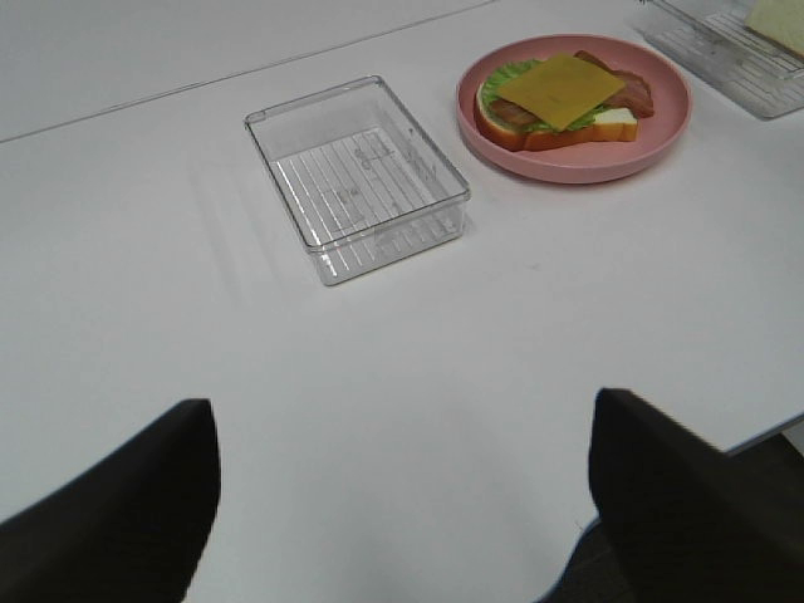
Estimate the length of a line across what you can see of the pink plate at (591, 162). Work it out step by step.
True size ≈ 20.3 cm
Edge pixels: (457, 108), (690, 108)
Size in pixels = 690 - 457 = 233 px
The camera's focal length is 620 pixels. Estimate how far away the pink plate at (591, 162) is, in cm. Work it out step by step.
Distance from the camera = focal length × true size / size in pixels = 620 × 20.3 / 233 = 54.0 cm
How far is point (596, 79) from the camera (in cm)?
57.3
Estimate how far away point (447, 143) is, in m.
0.585
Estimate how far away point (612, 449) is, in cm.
11.0
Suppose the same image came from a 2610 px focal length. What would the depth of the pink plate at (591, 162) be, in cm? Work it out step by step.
Distance from the camera = focal length × true size / size in pixels = 2610 × 20.3 / 233 = 227.4 cm
